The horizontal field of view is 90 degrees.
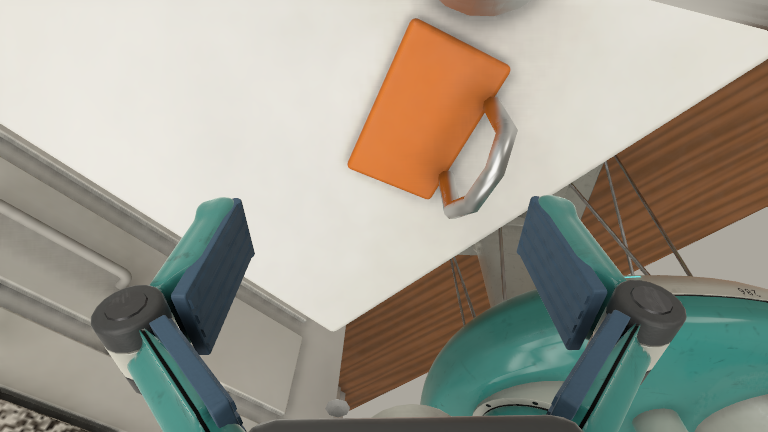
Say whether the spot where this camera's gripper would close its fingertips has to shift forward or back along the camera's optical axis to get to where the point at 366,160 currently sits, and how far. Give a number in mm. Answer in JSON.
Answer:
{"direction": "forward", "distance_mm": 141}

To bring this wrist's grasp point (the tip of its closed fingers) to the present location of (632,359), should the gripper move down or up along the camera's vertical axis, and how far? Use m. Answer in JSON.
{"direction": "down", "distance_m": 0.029}

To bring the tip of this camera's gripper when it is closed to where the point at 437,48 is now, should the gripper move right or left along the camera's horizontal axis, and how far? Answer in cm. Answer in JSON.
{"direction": "right", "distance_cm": 3.1}

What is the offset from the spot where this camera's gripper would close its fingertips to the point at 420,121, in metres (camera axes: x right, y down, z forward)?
(0.024, -0.066, 0.122)

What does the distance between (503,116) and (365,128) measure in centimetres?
9.2

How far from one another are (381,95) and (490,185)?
0.09 metres

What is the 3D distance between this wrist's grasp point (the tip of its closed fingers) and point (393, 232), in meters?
0.19

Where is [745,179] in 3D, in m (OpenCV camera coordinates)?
(1.163, -0.117, 1.239)

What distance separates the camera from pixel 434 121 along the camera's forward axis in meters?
0.26

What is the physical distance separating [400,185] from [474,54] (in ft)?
0.34

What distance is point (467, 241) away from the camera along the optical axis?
329 mm

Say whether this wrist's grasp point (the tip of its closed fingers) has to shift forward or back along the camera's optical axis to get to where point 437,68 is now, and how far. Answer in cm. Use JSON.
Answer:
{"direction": "forward", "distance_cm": 10.2}

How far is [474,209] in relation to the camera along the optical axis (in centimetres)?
22.3

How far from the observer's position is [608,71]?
0.24 m

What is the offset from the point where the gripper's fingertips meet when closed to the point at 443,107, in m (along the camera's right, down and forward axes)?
(0.038, -0.074, 0.116)

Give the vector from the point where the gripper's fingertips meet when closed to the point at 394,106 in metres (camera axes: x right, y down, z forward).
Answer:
(0.006, -0.075, 0.117)

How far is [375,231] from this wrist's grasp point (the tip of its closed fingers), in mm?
189

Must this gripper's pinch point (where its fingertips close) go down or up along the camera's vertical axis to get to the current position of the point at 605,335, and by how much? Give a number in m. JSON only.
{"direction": "down", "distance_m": 0.023}

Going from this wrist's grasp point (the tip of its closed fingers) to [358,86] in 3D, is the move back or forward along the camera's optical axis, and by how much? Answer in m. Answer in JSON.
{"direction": "forward", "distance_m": 0.117}

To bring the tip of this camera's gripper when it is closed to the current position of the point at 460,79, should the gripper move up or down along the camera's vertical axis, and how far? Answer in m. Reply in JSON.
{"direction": "up", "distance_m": 0.088}
